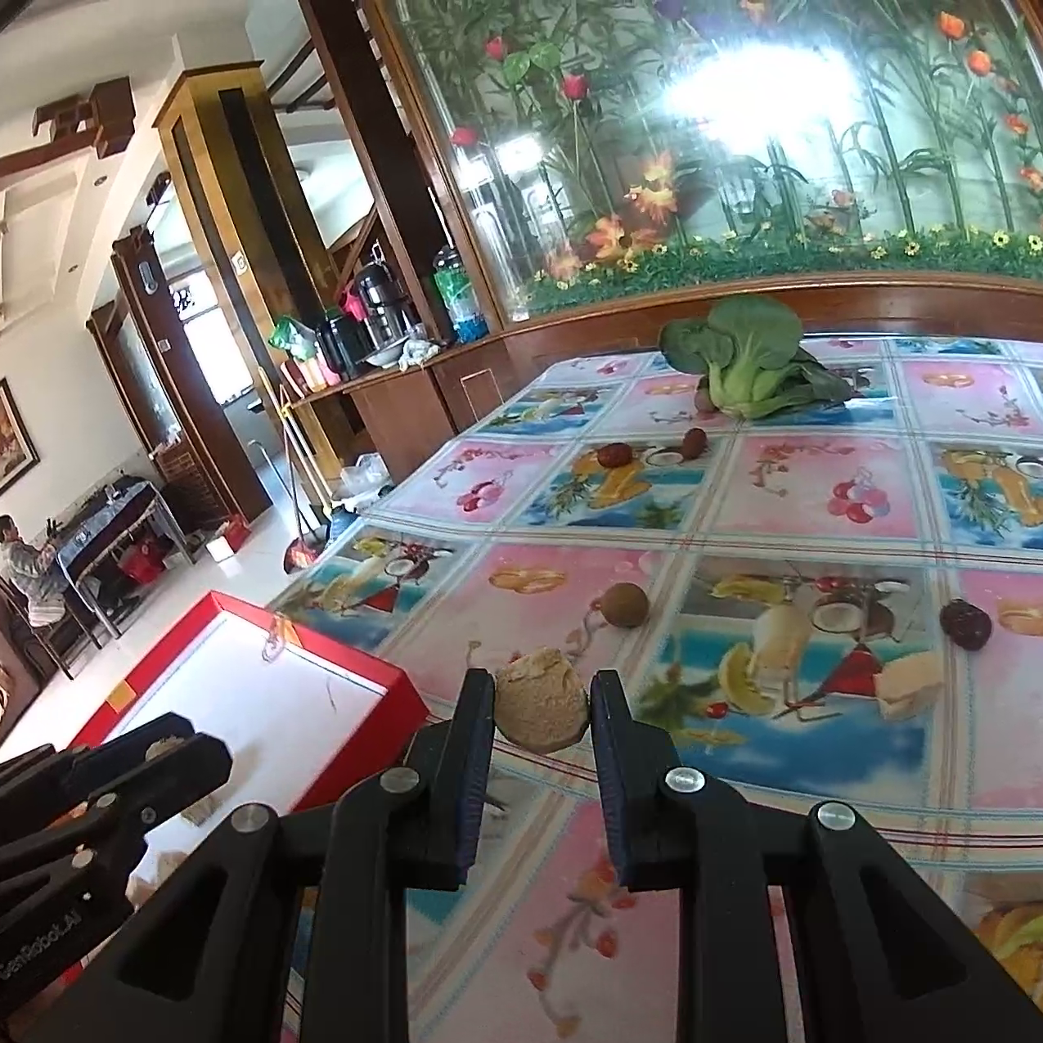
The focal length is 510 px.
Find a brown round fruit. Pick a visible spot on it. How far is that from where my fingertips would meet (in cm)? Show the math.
Where the fingertips would meet: at (546, 692), depth ≈ 12.9 cm
Brown round fruit: at (622, 604), depth ≈ 23.4 cm
Forward = object depth − fingertip depth = 23.4 − 12.9 = 10.5 cm
Right of the fingertips ≈ 3.7 cm
Down from the fingertips ≈ -1.3 cm
Total distance = √(forward² + right² + down²) = √(10.5² + 3.7² + (-1.3)²) = 11.2 cm
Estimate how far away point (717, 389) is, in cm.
37.3
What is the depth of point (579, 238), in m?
1.168
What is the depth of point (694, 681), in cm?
20.2
